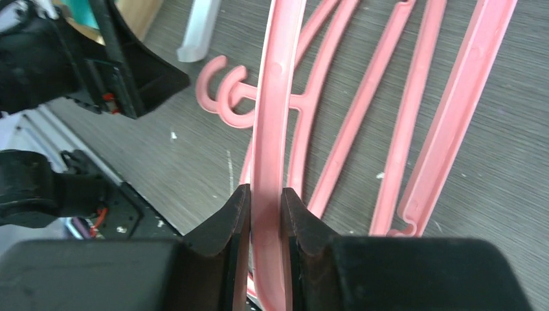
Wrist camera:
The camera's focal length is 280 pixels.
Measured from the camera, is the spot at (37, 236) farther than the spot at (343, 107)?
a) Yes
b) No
a
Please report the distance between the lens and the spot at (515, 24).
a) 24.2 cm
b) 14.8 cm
a
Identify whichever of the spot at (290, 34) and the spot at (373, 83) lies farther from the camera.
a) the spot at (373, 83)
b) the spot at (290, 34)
a
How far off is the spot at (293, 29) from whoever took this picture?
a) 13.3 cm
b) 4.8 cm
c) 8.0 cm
a
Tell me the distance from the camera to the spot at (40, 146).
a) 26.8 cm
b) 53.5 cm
b
